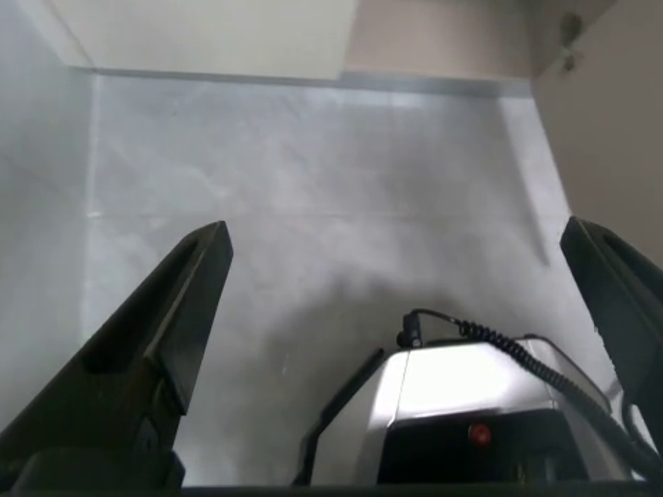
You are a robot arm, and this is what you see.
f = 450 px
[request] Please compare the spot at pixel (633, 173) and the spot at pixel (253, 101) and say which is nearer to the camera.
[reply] the spot at pixel (633, 173)
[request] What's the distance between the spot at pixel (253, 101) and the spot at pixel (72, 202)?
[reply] 14.8 inches
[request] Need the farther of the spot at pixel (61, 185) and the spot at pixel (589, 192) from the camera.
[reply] the spot at pixel (61, 185)
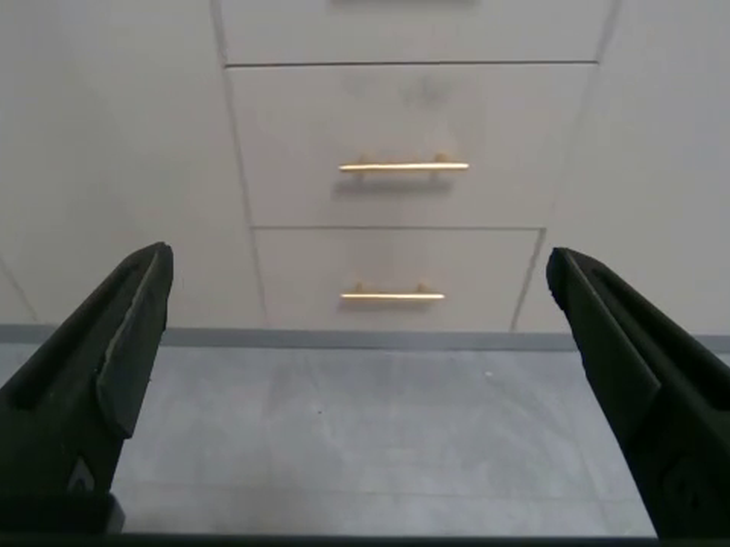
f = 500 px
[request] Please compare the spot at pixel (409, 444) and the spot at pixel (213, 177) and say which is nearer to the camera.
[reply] the spot at pixel (213, 177)
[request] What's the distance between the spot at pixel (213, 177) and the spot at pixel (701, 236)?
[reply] 28.4 inches
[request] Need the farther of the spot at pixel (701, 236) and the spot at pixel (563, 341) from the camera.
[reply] the spot at pixel (563, 341)
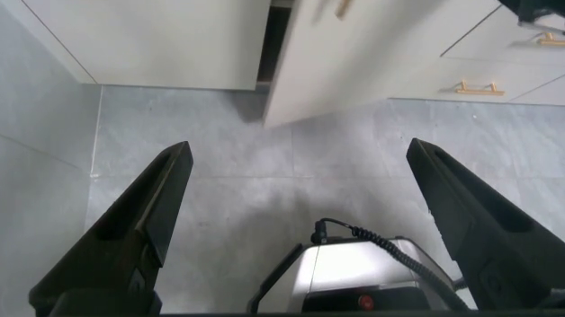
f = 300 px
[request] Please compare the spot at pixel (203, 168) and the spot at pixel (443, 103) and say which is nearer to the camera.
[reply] the spot at pixel (203, 168)
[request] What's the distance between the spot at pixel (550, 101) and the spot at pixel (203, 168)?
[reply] 46.2 inches
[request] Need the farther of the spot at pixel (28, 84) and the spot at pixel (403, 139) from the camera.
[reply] the spot at pixel (403, 139)
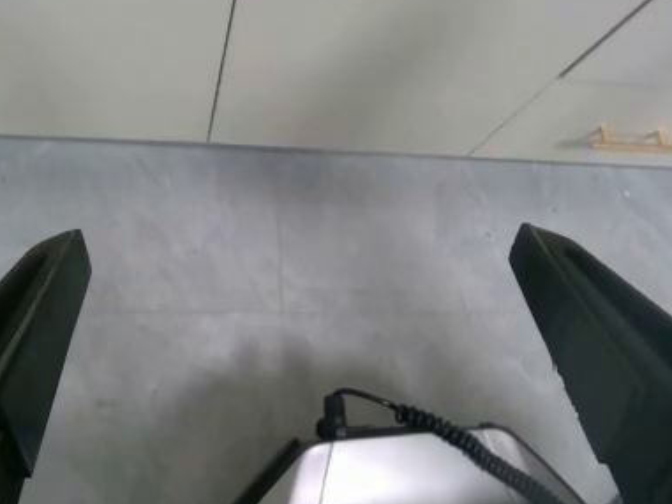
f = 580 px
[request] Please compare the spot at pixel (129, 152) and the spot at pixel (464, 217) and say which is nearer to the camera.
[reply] the spot at pixel (129, 152)
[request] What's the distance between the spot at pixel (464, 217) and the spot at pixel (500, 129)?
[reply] 7.7 inches
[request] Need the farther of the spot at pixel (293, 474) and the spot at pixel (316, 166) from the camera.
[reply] the spot at pixel (316, 166)
